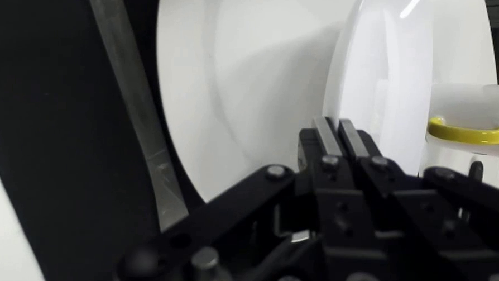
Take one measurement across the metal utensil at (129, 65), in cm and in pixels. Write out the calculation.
True size ≈ 1.4 cm
Edge pixels: (113, 70), (141, 62)
Size in the image = √((141 − 113)² + (70 − 62)²) = 29 px
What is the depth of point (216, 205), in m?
0.103
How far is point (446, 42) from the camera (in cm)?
48.1
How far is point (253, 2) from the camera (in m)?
0.225
